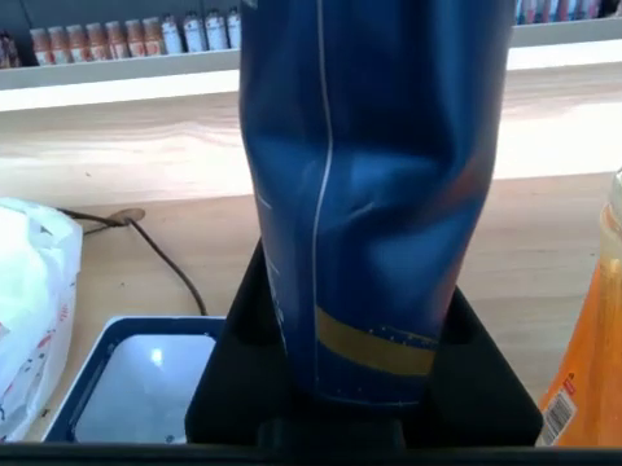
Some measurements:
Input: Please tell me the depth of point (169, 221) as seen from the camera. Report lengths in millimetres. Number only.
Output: 511
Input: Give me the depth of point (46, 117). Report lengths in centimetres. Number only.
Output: 50.0
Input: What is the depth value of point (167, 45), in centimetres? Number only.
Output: 162.5
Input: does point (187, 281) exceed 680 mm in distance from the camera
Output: Nope
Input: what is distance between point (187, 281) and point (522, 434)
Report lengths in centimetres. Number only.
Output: 37.2
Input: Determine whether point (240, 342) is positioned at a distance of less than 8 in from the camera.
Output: Yep
